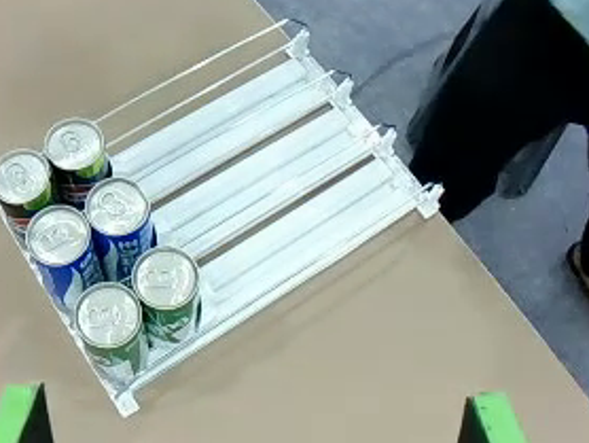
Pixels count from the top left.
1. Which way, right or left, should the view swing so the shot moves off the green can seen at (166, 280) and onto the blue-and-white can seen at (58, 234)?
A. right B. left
B.
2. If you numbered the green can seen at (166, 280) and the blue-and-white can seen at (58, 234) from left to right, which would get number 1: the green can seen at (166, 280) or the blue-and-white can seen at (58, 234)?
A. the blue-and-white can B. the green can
A.
